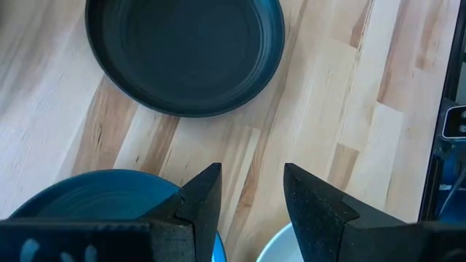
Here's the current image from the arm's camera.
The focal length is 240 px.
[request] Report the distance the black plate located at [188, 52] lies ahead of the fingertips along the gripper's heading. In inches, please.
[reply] Something like 6.7 in.
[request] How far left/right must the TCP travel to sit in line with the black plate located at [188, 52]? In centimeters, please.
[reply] 6.1 cm to the left, more or less.
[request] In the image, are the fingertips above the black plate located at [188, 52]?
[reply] No.
